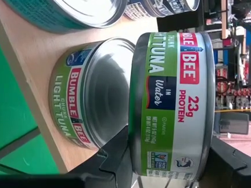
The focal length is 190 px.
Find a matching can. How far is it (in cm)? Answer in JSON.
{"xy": [87, 92], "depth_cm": 10.8}
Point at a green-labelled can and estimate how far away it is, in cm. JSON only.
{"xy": [172, 104], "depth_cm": 7.5}
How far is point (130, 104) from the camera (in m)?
0.079
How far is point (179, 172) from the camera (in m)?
0.087
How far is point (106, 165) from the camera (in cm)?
6.2
